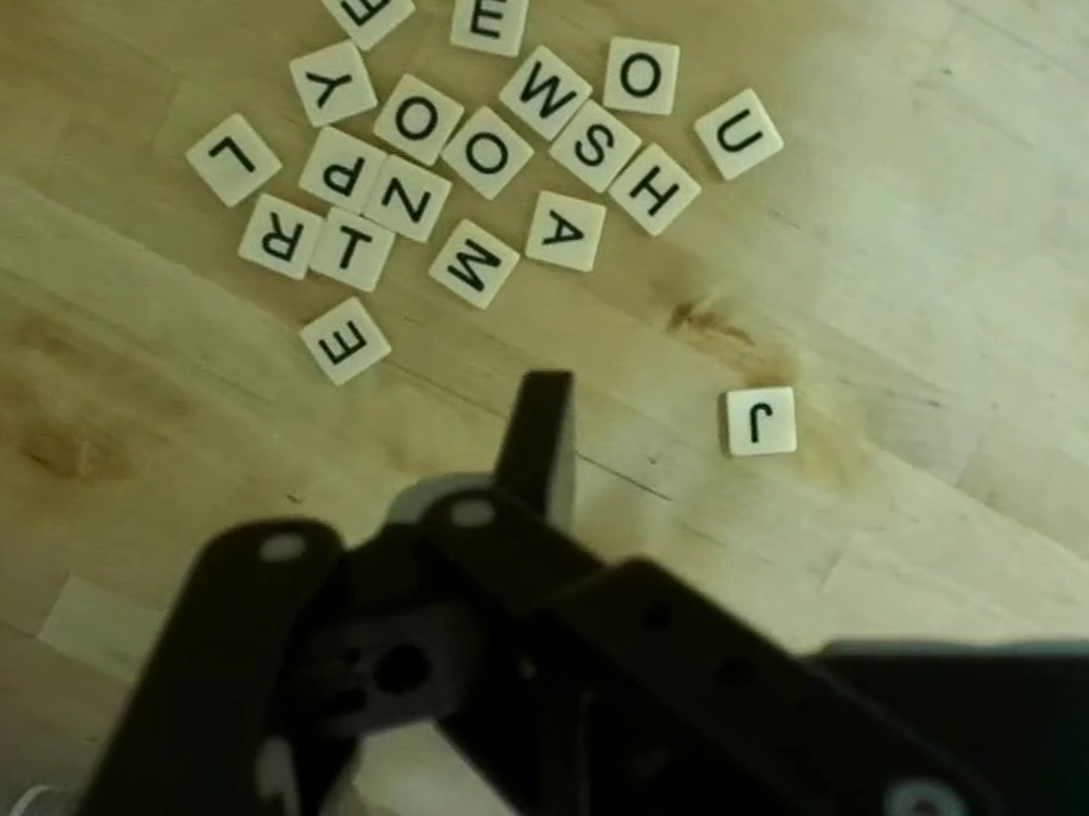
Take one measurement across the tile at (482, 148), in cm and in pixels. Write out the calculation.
Real span ≈ 1.9 cm
Edges: (460, 128), (512, 177)
Span in pixels = √((512 - 460)² + (177 - 128)²) = 71 px
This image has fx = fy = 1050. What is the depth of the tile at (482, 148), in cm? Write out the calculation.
Distance from the camera = focal length × real span / span in pixels = 1050 × 1.9 / 71 = 28.1 cm
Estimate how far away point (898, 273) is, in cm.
29.4
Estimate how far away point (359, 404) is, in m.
0.30
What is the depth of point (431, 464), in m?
0.30
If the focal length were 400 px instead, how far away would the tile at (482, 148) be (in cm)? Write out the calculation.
Distance from the camera = focal length × real span / span in pixels = 400 × 1.9 / 71 = 10.7 cm
